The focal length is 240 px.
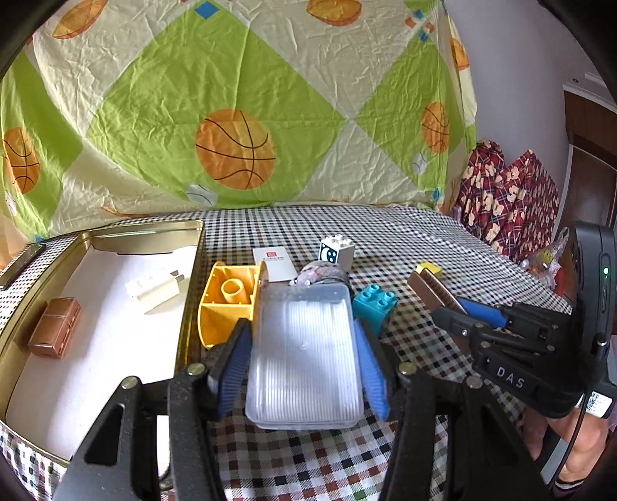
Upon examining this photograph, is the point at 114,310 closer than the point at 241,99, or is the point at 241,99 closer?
the point at 114,310

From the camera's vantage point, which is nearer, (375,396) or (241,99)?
(375,396)

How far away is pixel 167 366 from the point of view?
0.146m

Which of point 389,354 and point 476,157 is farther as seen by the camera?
point 476,157

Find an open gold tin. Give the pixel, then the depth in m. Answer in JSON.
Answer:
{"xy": [197, 271], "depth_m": 0.193}

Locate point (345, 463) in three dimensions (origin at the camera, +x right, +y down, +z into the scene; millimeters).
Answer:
(27, 121, 103)

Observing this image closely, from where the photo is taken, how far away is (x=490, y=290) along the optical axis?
287mm

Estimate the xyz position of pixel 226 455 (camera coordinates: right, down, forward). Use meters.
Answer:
(-0.044, 0.114, 0.100)

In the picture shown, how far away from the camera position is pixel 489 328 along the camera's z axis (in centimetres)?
12.0

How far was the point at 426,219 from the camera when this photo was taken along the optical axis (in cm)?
52.9

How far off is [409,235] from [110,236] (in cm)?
52.7

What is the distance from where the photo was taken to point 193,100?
0.305 meters

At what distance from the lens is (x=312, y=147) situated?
439mm

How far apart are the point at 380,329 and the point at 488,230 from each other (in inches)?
31.99

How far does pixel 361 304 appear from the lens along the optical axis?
0.617 ft

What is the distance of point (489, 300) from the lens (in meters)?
0.262

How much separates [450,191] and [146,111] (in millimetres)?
890

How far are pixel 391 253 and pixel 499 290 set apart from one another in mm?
209
